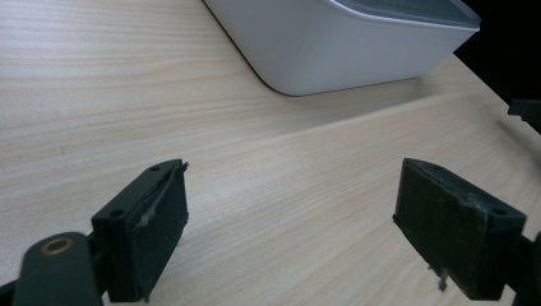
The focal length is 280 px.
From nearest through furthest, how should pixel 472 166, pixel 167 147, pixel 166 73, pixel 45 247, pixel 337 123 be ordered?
1. pixel 45 247
2. pixel 167 147
3. pixel 166 73
4. pixel 337 123
5. pixel 472 166

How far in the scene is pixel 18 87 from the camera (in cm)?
13.3

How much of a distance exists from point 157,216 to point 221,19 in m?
0.206

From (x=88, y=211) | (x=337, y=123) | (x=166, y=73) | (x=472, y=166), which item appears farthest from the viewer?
(x=472, y=166)

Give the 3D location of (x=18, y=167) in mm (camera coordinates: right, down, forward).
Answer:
(-104, 6, 113)

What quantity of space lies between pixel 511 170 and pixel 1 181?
0.463m

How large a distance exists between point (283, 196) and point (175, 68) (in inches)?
4.45

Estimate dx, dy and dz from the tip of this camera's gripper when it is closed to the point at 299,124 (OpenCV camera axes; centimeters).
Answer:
(1.2, -2.9, 9.7)

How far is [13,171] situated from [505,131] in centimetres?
55.4

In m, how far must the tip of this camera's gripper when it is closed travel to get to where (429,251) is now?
0.054

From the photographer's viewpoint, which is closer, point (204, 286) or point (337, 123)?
point (204, 286)

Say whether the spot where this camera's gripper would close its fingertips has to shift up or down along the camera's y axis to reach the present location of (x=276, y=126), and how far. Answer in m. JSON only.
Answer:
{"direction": "up", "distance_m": 0.026}

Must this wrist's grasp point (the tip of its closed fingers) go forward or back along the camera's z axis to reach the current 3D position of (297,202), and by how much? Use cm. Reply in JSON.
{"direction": "forward", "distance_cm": 5.3}

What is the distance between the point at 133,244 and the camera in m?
0.063

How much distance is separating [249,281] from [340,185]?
0.305 ft

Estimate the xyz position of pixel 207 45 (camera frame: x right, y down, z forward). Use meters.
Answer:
(-0.050, -0.085, 0.218)

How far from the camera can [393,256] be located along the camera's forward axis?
0.175 meters

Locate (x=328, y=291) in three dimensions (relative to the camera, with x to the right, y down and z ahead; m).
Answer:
(0.030, 0.071, 0.142)

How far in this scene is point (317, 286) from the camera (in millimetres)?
141

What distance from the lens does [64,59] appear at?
0.153 metres

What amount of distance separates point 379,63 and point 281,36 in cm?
10.9

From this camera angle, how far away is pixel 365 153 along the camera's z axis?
0.740ft

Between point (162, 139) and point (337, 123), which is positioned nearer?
point (162, 139)

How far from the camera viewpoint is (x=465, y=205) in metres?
0.067

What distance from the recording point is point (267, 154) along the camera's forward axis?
7.02 inches

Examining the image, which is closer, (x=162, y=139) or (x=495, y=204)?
(x=495, y=204)

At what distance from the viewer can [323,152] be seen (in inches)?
8.02
